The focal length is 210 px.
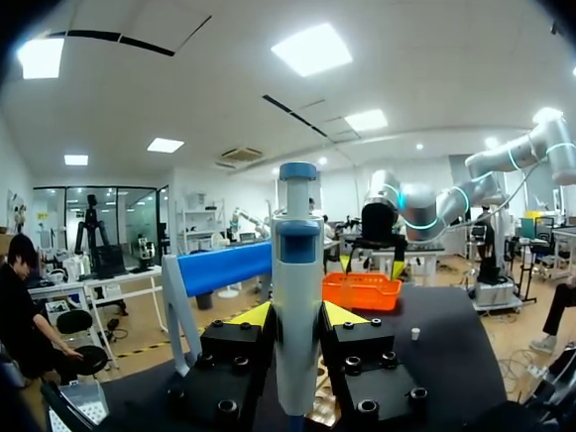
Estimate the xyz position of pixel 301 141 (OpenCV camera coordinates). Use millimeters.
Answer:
(264, -1473, 3951)

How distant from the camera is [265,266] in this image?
0.45 m

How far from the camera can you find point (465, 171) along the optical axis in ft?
12.51

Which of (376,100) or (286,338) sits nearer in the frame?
(286,338)

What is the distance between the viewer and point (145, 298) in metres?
2.62

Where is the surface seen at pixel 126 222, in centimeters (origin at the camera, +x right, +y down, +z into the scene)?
(-427.4, 11.3, 435.6)

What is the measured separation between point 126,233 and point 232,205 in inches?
123.72

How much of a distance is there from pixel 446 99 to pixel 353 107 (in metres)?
1.44

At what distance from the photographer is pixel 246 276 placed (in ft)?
1.32

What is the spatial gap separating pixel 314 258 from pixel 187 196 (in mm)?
5009

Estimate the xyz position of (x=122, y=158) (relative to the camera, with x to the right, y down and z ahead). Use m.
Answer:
(-3.427, -1.240, 3.232)

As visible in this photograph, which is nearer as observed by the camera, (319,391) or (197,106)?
(319,391)

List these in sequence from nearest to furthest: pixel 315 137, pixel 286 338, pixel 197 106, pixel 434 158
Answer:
pixel 286 338, pixel 197 106, pixel 315 137, pixel 434 158

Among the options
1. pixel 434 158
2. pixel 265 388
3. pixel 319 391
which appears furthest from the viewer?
pixel 434 158

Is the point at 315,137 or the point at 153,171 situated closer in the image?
the point at 315,137

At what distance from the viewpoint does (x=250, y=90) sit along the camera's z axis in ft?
7.04

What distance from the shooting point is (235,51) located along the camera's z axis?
4.773ft

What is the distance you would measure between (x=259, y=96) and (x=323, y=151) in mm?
2287

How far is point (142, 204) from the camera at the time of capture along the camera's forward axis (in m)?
4.81

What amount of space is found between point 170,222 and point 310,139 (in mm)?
3726

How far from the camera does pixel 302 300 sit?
0.09 meters

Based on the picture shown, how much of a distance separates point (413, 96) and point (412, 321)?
2887 mm

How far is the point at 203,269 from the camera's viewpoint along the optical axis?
334 millimetres
